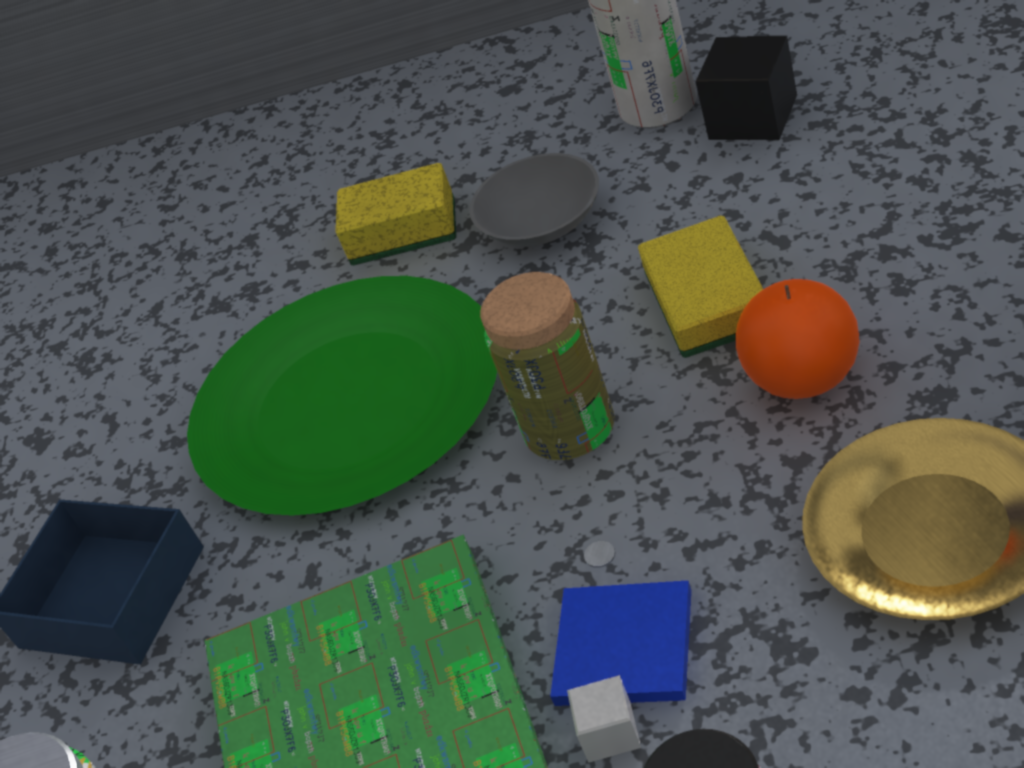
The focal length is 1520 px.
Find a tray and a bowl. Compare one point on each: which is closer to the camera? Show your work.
Tray: at (98, 580), depth ≈ 104.1 cm
Bowl: at (535, 199), depth ≈ 120.9 cm
Depths: 104.1 < 120.9
Closer to the camera: tray
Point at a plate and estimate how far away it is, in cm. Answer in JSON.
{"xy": [341, 395], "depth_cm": 110.6}
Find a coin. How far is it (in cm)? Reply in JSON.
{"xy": [599, 554], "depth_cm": 93.9}
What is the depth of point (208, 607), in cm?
100.0
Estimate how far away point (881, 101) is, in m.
1.183
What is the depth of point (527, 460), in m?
1.015
